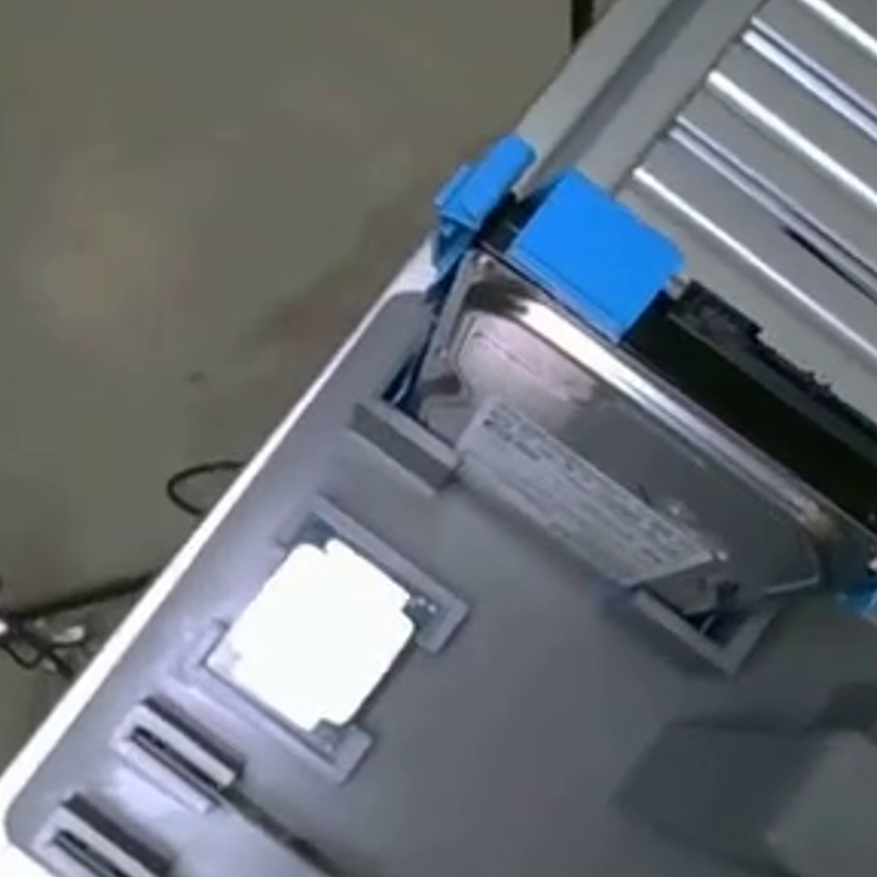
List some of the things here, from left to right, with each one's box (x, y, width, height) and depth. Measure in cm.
light blue plastic object: [434, 134, 101, 141]; 20.7 cm
light blue plastic object: [504, 171, 180, 168]; 21.2 cm

